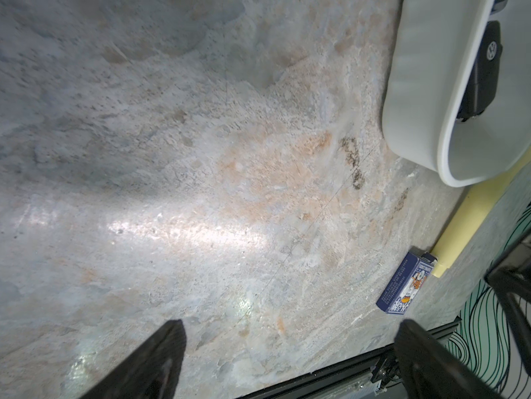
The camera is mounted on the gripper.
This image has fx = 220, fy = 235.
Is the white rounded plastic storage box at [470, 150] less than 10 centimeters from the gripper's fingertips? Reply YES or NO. NO
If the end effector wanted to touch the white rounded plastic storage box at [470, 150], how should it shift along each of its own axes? right 18.3 centimeters; up 3.1 centimeters; forward 16.0 centimeters
